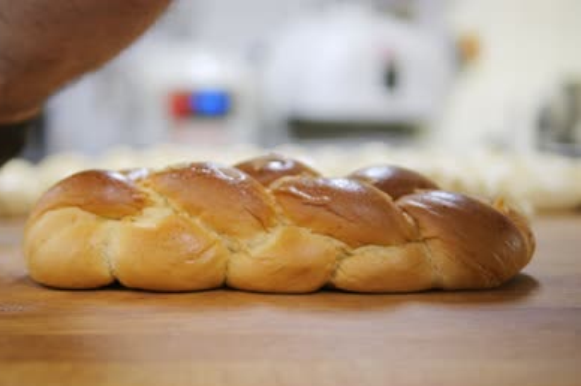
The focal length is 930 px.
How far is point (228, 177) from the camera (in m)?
0.544
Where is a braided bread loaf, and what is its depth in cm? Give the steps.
Position in the image: (271, 232)
Edge pixels: (29, 228), (532, 237)
Apparent size = √((532 - 29)² + (237 - 228)²) = 503 px
Physical size ≈ 29.0 cm
Distance = focal length × physical size / apparent size = 930 × 29.0 / 503 = 53.6 cm
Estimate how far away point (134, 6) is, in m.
0.512
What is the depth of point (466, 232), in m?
0.537
